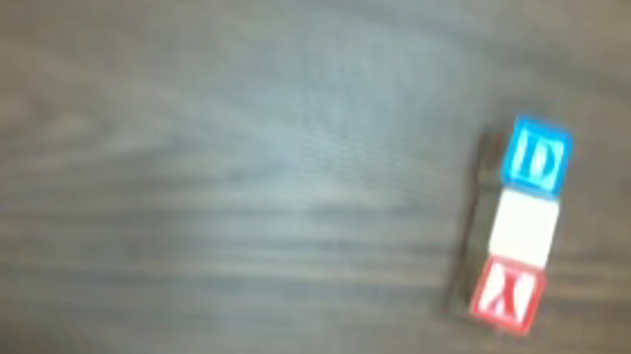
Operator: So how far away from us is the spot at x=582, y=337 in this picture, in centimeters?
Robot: about 37.9 centimeters
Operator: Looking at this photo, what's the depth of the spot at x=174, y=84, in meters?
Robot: about 0.347 meters
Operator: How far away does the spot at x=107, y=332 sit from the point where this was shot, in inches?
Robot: about 13.3 inches
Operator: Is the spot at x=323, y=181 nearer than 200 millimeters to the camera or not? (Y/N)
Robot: N
